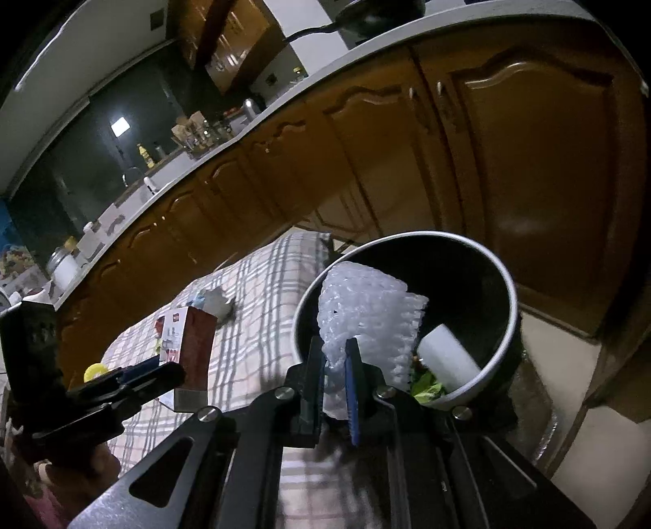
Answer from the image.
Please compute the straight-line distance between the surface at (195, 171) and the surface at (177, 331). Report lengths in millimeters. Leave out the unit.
1510
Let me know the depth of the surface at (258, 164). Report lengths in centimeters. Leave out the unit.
139.8
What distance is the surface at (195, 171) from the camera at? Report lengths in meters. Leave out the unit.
1.302
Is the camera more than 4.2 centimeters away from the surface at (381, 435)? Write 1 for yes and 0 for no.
1
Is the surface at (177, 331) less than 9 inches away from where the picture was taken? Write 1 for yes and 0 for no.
1
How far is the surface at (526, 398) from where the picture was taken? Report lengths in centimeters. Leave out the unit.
30.6
